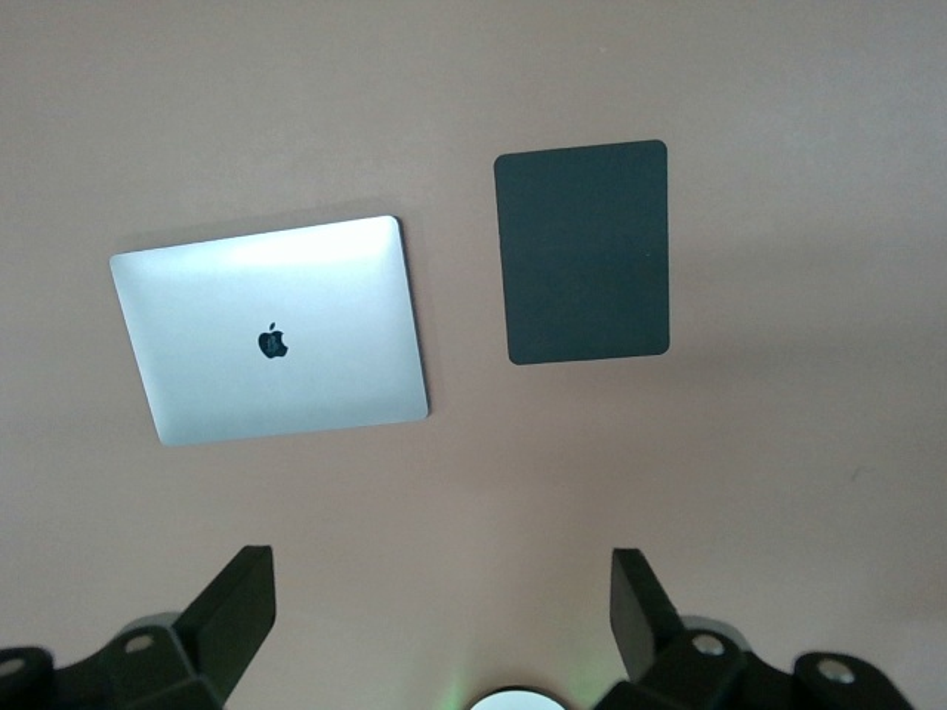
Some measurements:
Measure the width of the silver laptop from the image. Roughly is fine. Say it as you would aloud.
Eight inches

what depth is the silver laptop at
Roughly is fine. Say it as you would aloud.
Twenty-three inches

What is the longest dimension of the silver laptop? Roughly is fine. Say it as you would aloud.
Twelve inches

